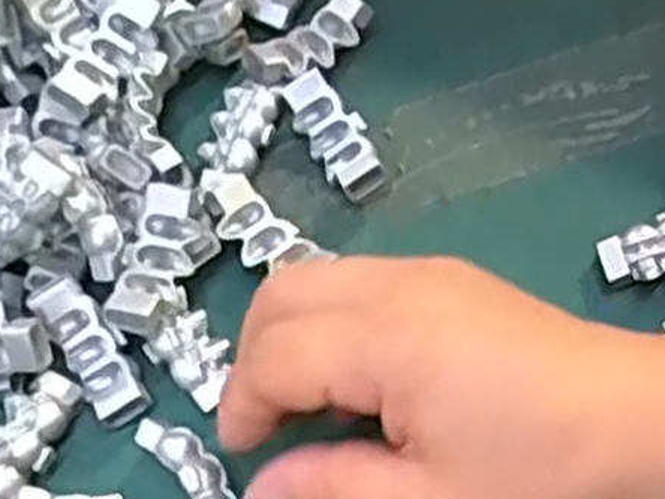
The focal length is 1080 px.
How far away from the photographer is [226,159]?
1.186 ft

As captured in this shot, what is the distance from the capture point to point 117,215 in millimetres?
349

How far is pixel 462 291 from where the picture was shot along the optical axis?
0.267 metres

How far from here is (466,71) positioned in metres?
0.386

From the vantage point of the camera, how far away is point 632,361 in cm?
27.2

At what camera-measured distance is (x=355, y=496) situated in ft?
0.893

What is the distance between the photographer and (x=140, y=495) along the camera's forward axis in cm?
32.1

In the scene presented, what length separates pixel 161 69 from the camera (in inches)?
14.35

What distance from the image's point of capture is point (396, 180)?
1.206 feet
